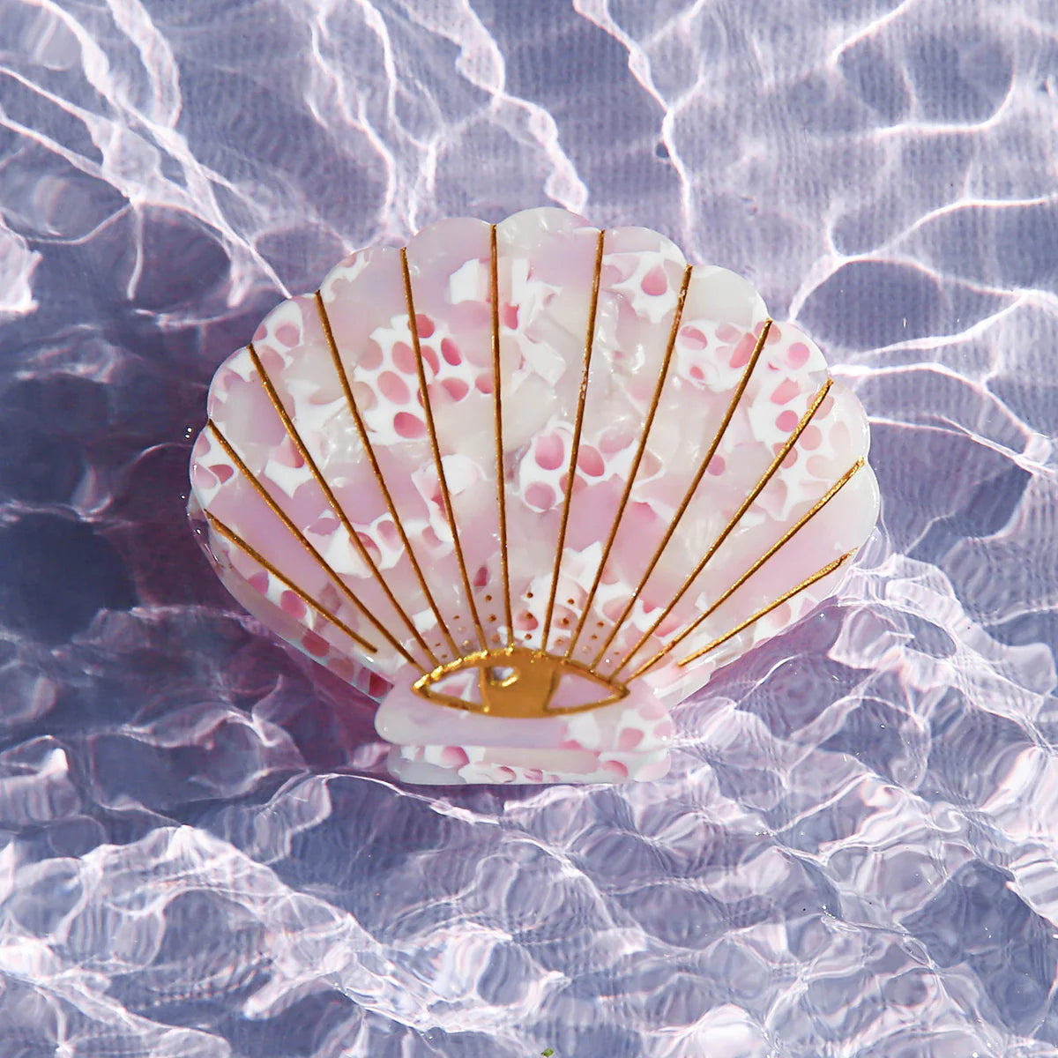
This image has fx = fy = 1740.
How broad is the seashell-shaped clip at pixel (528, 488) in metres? 0.069 m.
